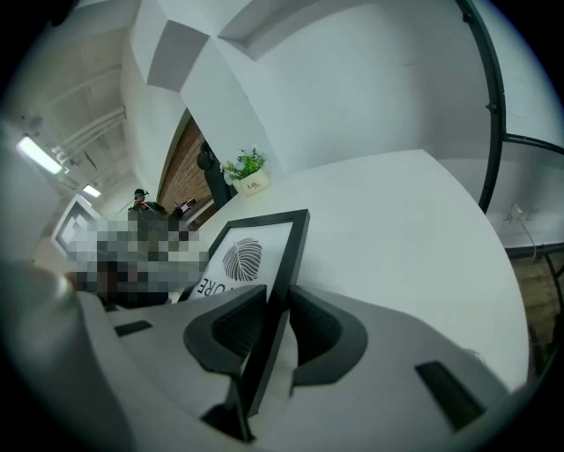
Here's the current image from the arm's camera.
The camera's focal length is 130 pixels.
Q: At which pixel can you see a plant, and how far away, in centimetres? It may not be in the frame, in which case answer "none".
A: (248, 171), 48.3 centimeters
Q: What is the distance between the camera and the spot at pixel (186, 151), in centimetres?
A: Roughly 110.8 centimeters from the viewpoint.
